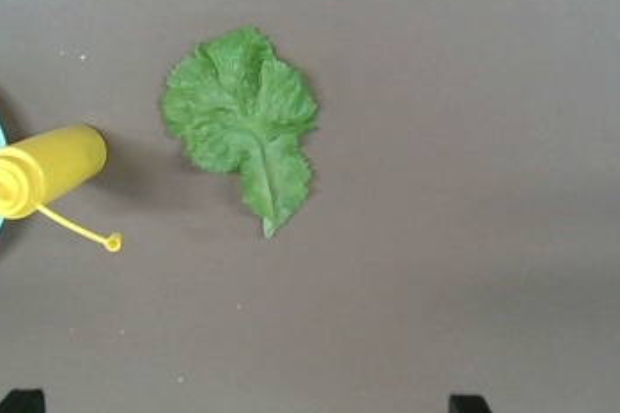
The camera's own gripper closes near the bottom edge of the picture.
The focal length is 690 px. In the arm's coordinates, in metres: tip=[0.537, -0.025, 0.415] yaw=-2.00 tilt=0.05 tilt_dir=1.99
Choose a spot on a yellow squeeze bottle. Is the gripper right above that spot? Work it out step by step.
Yellow squeeze bottle: pixel (20, 176)
Spot straight below the gripper: (296, 156)
Offset right in the image ≈ -0.171 m
Offset up in the image ≈ 0.010 m, after correcting for the viewing angle (in raw pixels, the point is below the landing spot)
Image right, in the arm's axes = (cos(yaw), sin(yaw)) = (cos(-2.00), sin(-2.00)) = (-0.416, -0.909)
Image up, in the arm's axes = (-sin(yaw), cos(yaw)) = (0.909, -0.416)
Move = offset right × image right + offset up × image up = -0.171 × (-0.416, -0.909) + 0.010 × (0.909, -0.416) = (0.080, 0.151) m
New position = tip + move = (0.537, -0.025) + (0.080, 0.151) = (0.617, 0.126) m
Distance to move = √(0.080² + 0.151²) = 0.171 m
Lined up (within 0.02 m)? 0.171 ≥ 0.02, so no
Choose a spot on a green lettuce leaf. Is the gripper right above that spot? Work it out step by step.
Green lettuce leaf: pixel (236, 105)
Spot straight below the gripper: (296, 156)
Offset right in the image ≈ -0.049 m
Offset up in the image ≈ 0.044 m
Image right, in the arm's axes = (cos(yaw), sin(yaw)) = (cos(-2.00), sin(-2.00)) = (-0.416, -0.909)
Image up, in the arm's axes = (-sin(yaw), cos(yaw)) = (0.909, -0.416)
Move = offset right × image right + offset up × image up = -0.049 × (-0.416, -0.909) + 0.044 × (0.909, -0.416) = (0.060, 0.026) m
New position = tip + move = (0.537, -0.025) + (0.060, 0.026) = (0.597, 0.001) m
Distance to move = √(0.060² + 0.026²) = 0.065 m
Lined up (within 0.02 m)? 0.065 ≥ 0.02, so no
